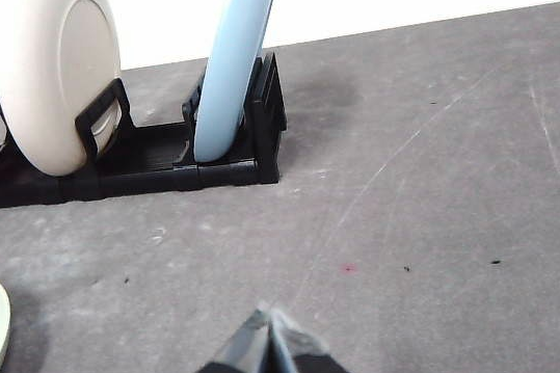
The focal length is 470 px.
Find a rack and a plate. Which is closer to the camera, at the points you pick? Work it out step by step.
Rack: at (149, 159), depth ≈ 47.0 cm
Plate: at (60, 58), depth ≈ 36.7 cm
Compare the depths: 36.7 < 47.0
Closer: plate
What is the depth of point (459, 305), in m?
0.266
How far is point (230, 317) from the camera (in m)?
0.291
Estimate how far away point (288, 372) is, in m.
0.095
